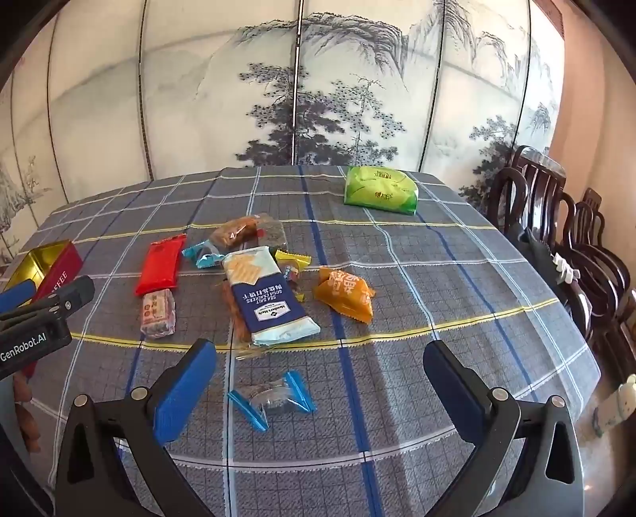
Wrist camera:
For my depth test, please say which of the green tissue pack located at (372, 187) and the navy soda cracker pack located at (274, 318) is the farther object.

The green tissue pack.

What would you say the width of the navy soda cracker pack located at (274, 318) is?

5.1 cm.

